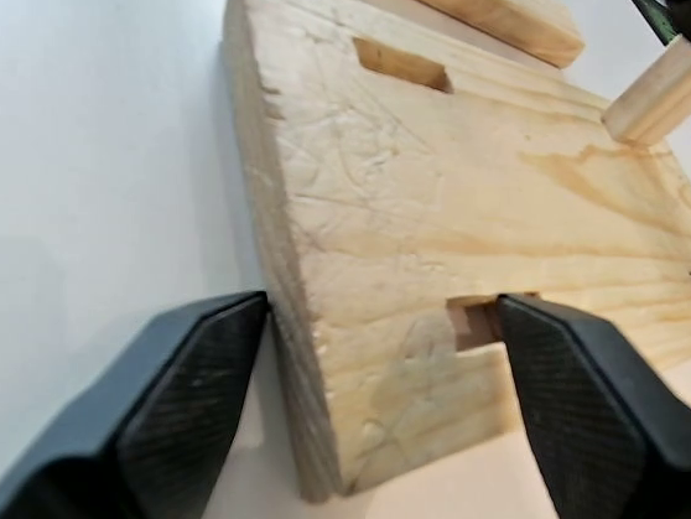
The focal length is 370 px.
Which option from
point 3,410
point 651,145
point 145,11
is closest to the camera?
point 3,410

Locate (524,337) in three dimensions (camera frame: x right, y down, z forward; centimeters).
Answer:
(4.1, 1.8, 8.2)

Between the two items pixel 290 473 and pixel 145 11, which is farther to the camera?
pixel 145 11

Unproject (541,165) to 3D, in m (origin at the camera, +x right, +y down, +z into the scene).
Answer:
(0.072, -0.034, 0.137)

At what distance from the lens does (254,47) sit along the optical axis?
0.327ft

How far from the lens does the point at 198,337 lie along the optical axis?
6.8 cm

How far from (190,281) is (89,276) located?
0.063 feet

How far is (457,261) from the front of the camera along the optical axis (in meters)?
0.100

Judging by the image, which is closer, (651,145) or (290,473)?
(290,473)

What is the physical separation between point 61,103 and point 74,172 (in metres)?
0.020

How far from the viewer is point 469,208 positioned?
0.110m

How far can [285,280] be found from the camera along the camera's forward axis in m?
0.087

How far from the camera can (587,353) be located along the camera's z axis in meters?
0.060

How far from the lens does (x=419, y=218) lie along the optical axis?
100 mm

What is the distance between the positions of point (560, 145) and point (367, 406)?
5.29 inches

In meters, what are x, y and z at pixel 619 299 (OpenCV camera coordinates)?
(0.096, 0.014, 0.125)

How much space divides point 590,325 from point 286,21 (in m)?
0.105

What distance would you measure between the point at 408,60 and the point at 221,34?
0.207ft

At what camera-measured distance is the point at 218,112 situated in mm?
120

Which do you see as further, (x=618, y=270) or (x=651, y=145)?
(x=651, y=145)

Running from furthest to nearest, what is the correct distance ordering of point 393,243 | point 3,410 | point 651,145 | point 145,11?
point 651,145
point 145,11
point 393,243
point 3,410

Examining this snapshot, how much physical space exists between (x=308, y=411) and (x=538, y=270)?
8.1 cm

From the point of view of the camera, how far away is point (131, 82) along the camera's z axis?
0.111 metres
